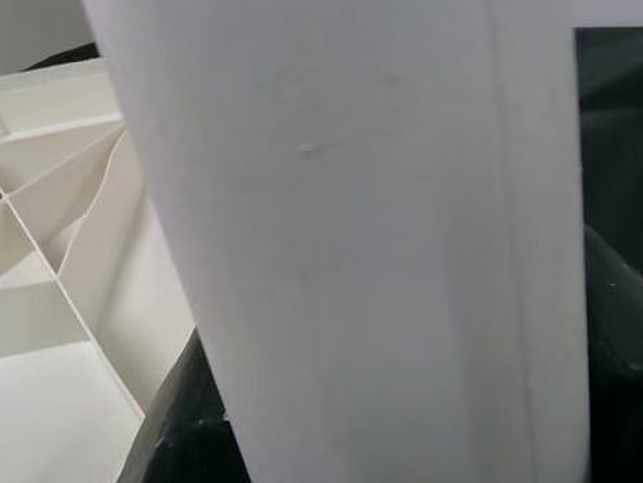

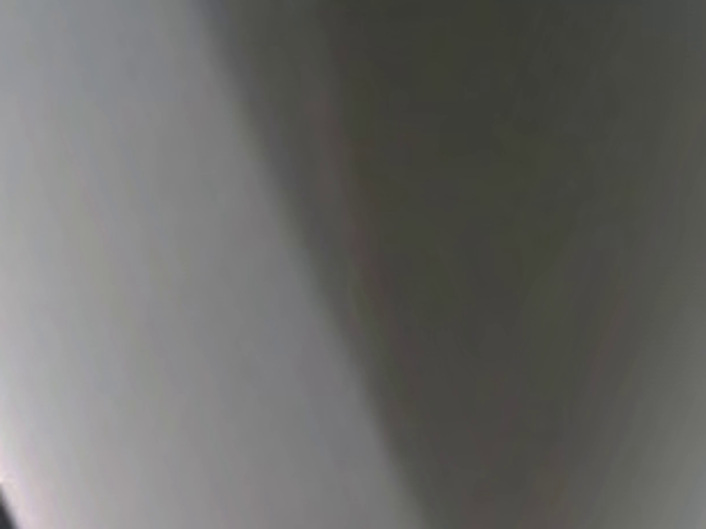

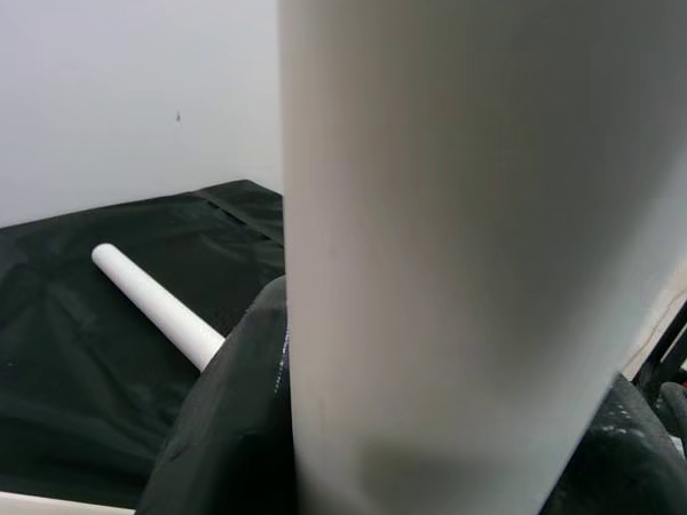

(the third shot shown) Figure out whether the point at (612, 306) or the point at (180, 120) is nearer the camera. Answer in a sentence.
Between the point at (180, 120) and the point at (612, 306), the one more in the foreground is the point at (612, 306).

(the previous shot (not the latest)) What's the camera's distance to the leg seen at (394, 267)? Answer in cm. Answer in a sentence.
The camera is separated from the leg seen at (394, 267) by 5 cm.

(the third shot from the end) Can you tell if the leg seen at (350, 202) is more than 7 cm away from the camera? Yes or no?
no

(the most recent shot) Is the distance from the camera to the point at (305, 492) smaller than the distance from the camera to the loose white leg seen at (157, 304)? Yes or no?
yes

